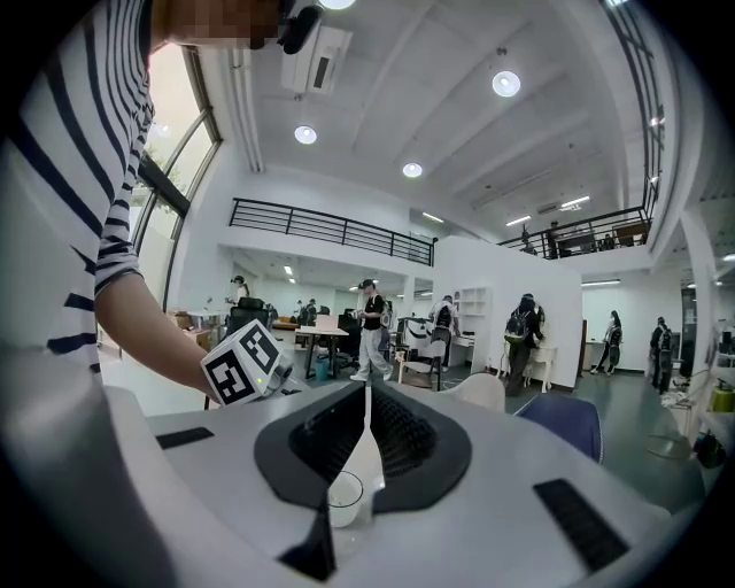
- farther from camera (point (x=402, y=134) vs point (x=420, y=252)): point (x=420, y=252)
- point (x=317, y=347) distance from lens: 3.43 m
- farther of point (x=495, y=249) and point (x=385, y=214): point (x=385, y=214)
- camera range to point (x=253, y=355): 0.17 m
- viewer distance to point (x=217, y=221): 2.93 m
